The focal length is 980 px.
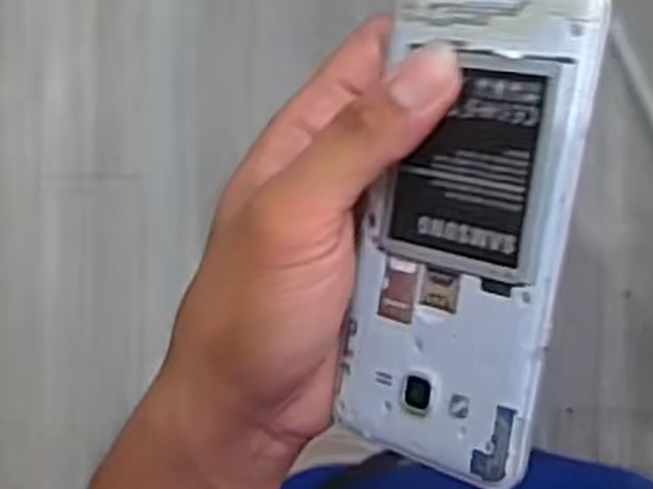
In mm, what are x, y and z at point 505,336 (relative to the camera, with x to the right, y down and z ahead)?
(50, 26, 270)

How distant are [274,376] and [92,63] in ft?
4.153

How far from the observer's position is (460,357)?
0.280m

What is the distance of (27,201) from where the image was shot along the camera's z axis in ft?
4.799

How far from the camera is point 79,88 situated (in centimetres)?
147.6

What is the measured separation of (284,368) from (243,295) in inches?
1.02

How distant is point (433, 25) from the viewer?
0.289m

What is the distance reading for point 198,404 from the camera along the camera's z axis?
0.300m

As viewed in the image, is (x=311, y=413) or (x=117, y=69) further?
(x=117, y=69)

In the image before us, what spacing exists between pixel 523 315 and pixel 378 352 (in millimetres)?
53

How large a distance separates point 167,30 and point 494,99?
1.261 metres

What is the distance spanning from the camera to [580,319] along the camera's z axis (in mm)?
1411

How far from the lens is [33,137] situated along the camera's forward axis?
147.3 centimetres

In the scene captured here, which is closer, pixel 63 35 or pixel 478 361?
pixel 478 361

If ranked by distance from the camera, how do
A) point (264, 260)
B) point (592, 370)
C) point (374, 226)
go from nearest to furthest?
point (264, 260)
point (374, 226)
point (592, 370)

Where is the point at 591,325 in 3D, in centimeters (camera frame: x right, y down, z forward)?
(38.9, 11.8, 140.4)

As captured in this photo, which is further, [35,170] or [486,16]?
[35,170]

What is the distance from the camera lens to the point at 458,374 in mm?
281

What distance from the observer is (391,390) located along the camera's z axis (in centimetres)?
29.8

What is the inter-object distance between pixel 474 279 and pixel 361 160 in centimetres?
4.7

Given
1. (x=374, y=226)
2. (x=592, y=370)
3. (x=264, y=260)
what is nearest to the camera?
(x=264, y=260)

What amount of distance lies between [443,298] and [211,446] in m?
0.088

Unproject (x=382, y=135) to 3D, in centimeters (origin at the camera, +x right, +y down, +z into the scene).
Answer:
(1.6, -3.1, 27.5)
